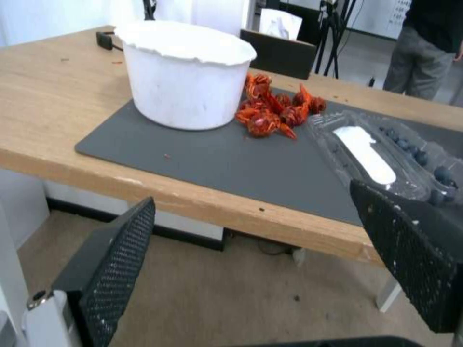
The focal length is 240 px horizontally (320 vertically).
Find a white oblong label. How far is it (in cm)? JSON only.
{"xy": [364, 153], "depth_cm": 34.9}
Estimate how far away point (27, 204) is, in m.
1.119
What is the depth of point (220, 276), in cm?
112.9
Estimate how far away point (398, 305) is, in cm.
118.1
